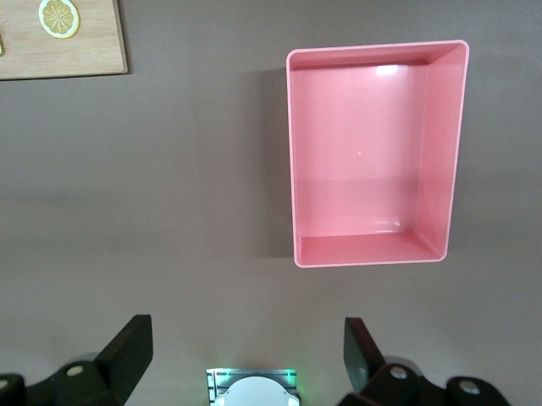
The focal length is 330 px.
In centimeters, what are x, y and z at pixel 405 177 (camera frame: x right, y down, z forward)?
(23.2, -4.8, 57.5)

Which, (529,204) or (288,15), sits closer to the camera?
(288,15)

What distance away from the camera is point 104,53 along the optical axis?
0.513 metres

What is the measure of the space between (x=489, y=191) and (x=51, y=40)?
775mm

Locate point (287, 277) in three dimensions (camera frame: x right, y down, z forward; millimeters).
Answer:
(28, 143, 640)

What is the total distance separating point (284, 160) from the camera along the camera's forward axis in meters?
0.572

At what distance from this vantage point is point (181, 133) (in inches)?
22.09

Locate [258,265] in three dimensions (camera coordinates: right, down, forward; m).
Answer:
(-0.028, 0.117, 0.633)

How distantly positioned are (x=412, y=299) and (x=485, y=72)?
0.427 m

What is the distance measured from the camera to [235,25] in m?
0.511

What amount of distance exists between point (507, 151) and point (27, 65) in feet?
2.660

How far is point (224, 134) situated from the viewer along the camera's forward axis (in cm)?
56.1

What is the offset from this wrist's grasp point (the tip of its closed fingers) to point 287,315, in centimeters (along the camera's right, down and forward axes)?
(4.0, 16.7, 50.2)

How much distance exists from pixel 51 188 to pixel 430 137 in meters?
0.669

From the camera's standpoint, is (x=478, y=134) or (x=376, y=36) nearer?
(x=376, y=36)

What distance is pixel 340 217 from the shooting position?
1.968 feet

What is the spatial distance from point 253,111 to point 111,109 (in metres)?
0.241

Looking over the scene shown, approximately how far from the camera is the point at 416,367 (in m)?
0.699

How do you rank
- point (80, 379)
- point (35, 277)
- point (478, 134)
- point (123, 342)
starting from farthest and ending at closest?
point (35, 277) → point (478, 134) → point (123, 342) → point (80, 379)

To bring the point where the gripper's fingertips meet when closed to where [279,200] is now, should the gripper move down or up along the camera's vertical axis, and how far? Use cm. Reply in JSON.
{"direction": "up", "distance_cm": 6.8}

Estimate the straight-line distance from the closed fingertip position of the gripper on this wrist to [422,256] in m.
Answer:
0.437

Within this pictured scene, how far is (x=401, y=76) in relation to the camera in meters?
0.528

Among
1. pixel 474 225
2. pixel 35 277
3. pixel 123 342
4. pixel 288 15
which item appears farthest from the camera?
pixel 35 277

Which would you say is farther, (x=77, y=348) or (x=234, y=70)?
(x=77, y=348)

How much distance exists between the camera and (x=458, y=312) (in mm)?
657

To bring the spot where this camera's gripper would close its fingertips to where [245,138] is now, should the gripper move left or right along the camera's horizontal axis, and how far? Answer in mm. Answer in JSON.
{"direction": "left", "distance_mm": 37}

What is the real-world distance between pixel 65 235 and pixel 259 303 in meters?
0.396
